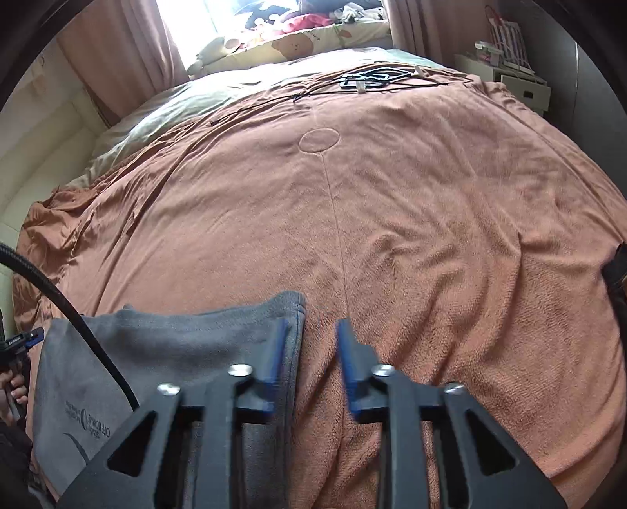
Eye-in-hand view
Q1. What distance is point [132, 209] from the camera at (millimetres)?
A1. 388

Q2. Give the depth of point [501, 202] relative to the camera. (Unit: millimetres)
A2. 173

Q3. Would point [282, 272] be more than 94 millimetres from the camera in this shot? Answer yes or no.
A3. Yes

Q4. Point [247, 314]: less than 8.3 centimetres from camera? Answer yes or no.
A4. No

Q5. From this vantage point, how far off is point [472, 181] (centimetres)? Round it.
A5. 19

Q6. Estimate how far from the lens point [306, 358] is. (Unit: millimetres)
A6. 152

